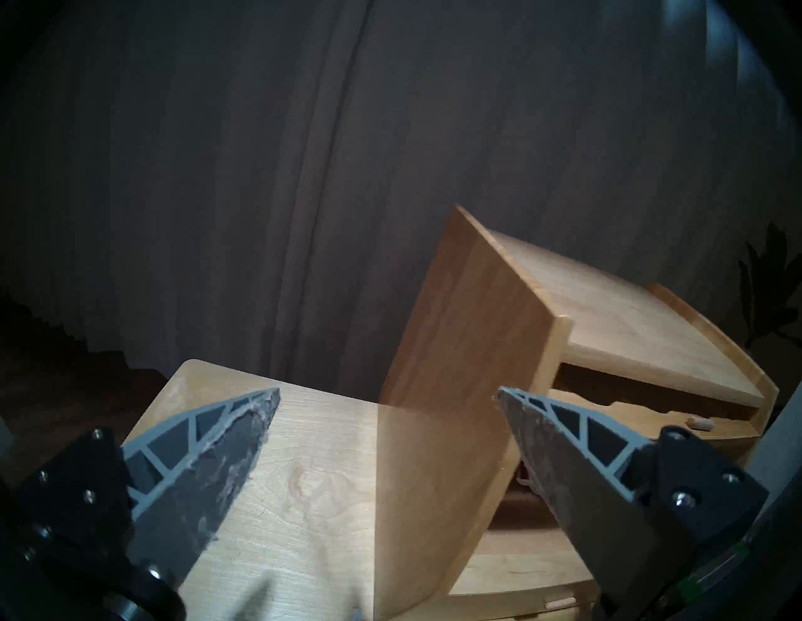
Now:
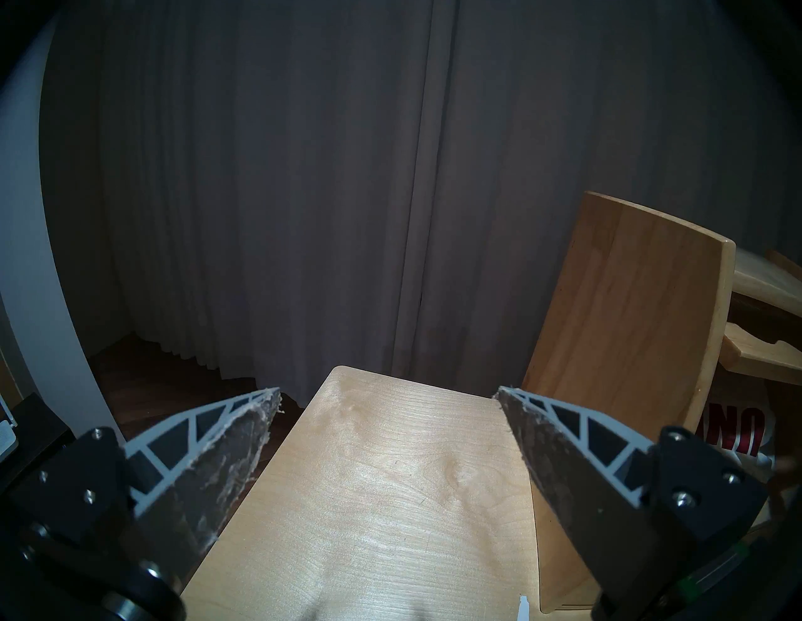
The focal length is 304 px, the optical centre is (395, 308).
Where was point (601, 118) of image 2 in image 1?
[505, 120]
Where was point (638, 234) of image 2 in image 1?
[482, 270]
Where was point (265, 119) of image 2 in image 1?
[152, 65]
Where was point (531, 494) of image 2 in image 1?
[376, 502]
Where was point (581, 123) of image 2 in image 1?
[484, 122]
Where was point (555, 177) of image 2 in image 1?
[450, 174]
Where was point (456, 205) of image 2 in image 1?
[348, 186]
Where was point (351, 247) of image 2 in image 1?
[230, 215]
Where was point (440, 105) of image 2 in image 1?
[342, 76]
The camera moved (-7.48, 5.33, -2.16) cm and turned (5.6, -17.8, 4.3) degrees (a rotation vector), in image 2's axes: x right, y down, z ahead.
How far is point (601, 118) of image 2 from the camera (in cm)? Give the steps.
In image 1: (505, 120)
Lens distortion: too large to triangulate
Depth ≈ 78.3 cm
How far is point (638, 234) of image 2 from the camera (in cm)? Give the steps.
In image 1: (482, 270)
Lens distortion: too large to triangulate
Depth ≈ 26.3 cm
